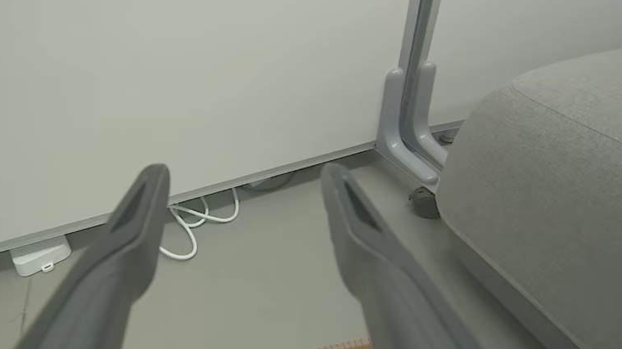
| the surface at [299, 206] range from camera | 82.8 centimetres |
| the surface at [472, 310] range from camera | 65.4 centimetres |
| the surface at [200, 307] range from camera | 62.8 centimetres |
